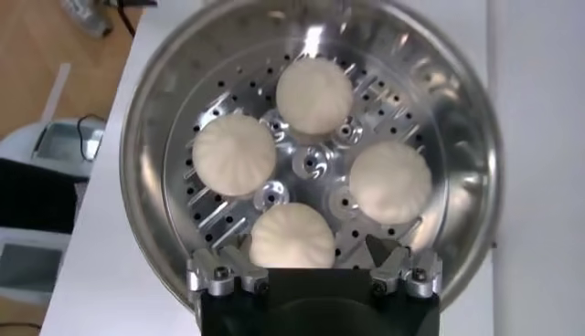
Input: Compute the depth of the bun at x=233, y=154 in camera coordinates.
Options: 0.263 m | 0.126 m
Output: 0.263 m
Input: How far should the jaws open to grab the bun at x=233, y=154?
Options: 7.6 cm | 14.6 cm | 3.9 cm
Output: 7.6 cm
